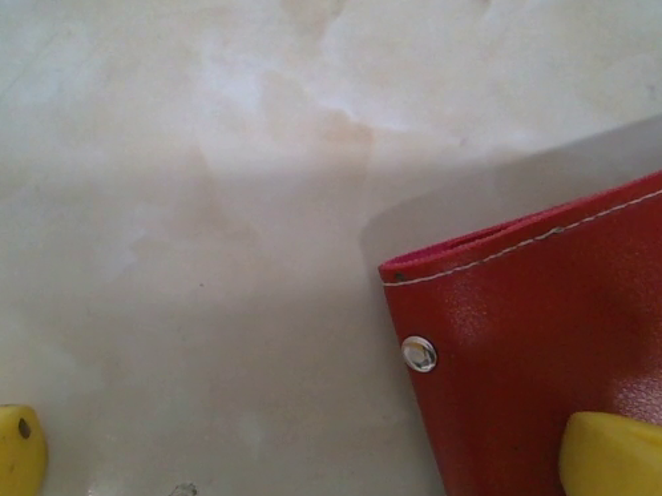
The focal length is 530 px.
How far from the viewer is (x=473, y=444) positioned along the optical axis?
0.301ft

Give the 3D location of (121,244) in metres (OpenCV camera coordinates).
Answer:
(-0.038, -0.001, 0.092)

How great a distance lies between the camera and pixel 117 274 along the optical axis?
9.2cm

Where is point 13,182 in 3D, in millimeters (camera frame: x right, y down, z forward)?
(-56, -11, 88)

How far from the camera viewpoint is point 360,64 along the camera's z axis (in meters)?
0.097

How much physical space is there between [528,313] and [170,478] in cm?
7.1

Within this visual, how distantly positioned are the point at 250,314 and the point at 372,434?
0.110ft

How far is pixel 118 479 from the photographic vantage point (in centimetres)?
9.5

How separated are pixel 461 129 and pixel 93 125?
68 millimetres

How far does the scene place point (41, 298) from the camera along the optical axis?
0.090 meters

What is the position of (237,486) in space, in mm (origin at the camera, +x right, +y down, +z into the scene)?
(-18, 45, 98)

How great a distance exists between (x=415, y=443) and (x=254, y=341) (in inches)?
1.49

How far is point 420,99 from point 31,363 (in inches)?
3.41

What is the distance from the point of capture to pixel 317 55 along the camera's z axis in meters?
0.096

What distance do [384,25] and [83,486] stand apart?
4.02 inches

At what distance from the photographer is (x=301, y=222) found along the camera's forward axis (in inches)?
3.83

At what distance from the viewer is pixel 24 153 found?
0.088 m

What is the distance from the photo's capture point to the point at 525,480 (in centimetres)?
9.4
